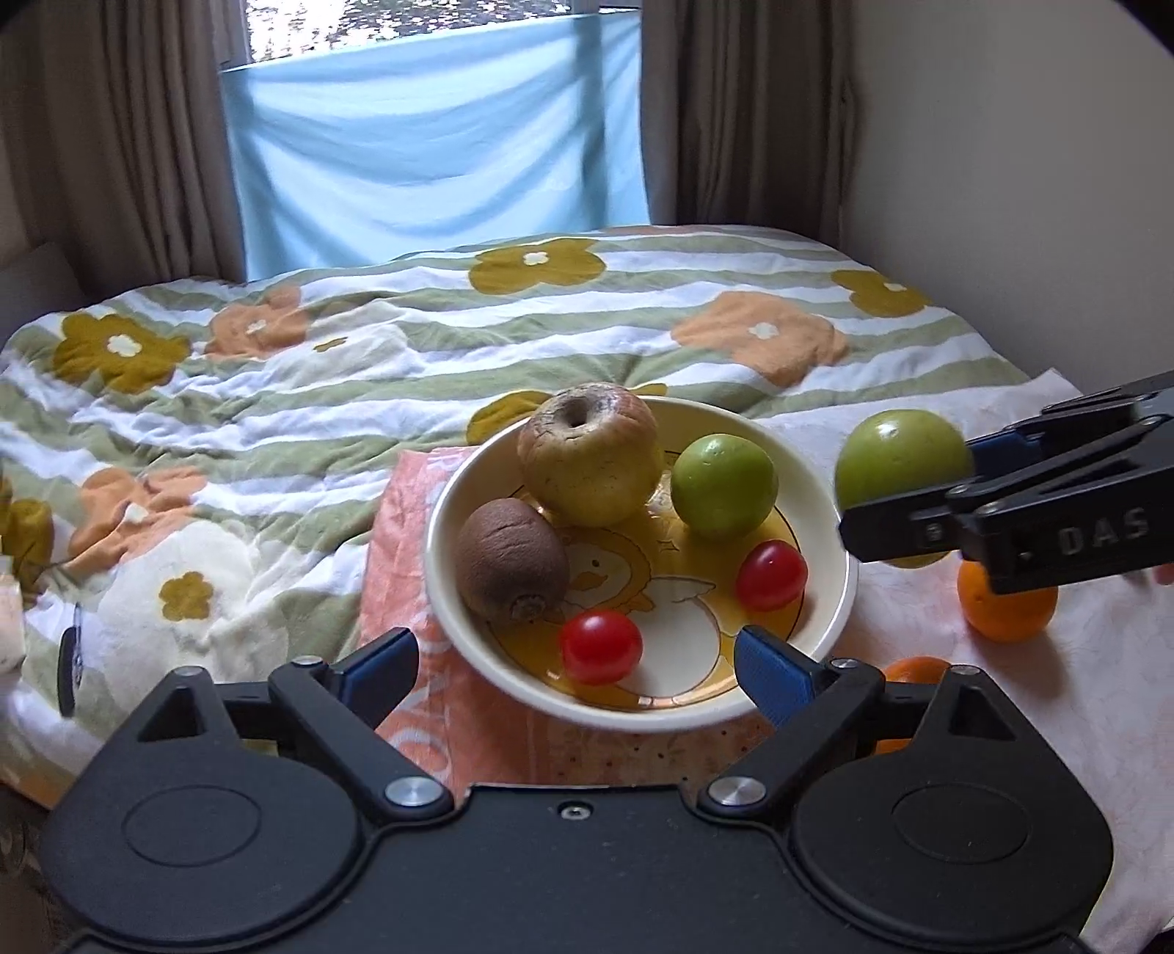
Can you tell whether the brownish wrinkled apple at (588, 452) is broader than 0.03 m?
Yes
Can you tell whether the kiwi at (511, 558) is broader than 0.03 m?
Yes
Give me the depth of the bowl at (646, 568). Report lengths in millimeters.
Roughly 263 mm
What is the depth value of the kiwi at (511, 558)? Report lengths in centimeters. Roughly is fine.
Roughly 23 cm
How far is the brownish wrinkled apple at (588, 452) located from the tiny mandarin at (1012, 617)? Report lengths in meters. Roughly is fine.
Roughly 0.22 m
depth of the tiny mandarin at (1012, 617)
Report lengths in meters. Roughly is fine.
Roughly 0.20 m
